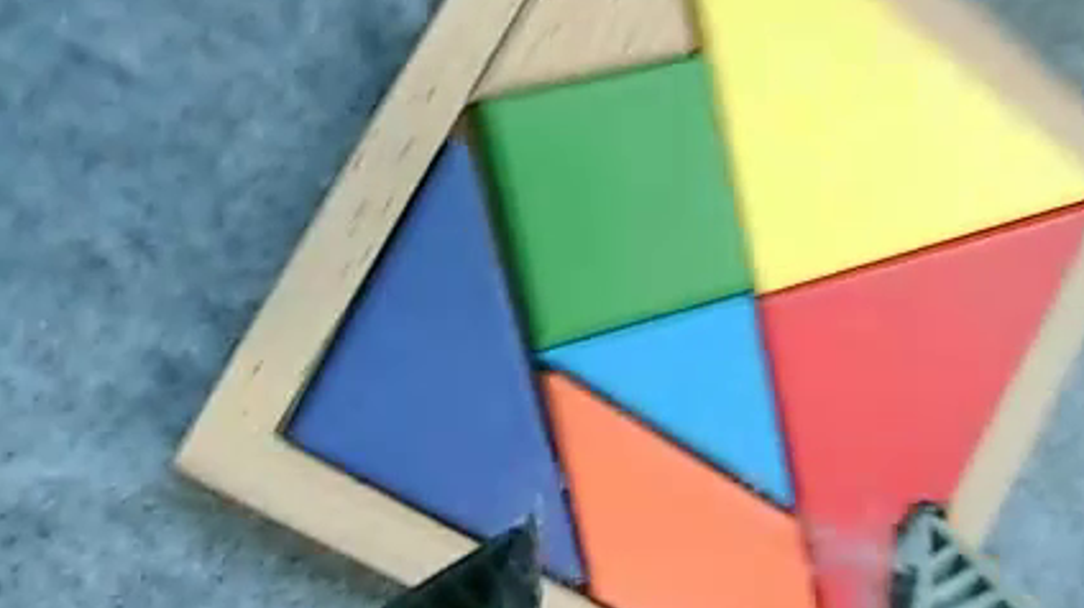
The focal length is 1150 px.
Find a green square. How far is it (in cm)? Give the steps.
Pixel: (617, 210)
Endpoints: (587, 79), (643, 318)
Size in pixels = √((643 − 587)² + (318 − 79)²) = 245 px
Real size ≈ 3.5 cm
Distance = focal length × real size ÷ size in pixels = 1150 × 3.5 ÷ 245 = 16.4 cm
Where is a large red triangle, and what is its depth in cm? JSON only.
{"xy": [893, 353], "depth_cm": 18.4}
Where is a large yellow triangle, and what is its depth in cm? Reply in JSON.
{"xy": [873, 146], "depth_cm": 18.0}
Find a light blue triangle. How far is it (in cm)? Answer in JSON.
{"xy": [683, 371], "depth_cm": 17.1}
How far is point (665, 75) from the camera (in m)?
0.167
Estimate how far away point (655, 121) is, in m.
0.167
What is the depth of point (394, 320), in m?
0.157
